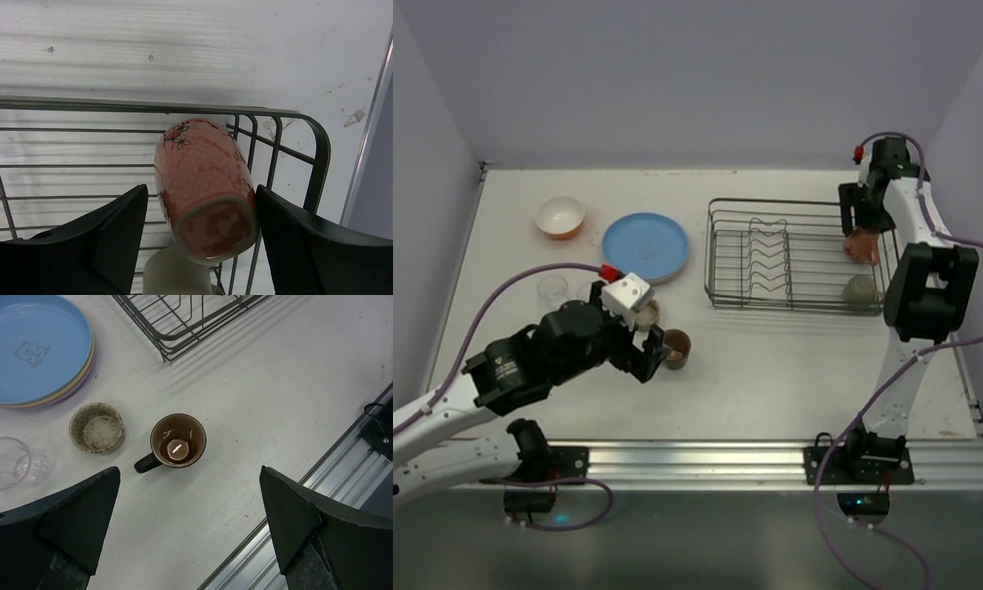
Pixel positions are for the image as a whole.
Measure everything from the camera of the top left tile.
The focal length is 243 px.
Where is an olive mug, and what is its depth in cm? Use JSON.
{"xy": [178, 273], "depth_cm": 20.8}
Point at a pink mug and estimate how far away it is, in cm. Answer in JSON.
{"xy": [205, 184], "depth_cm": 11.6}
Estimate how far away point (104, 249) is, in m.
0.082
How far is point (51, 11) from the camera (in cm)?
17.1
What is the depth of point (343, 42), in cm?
20.7
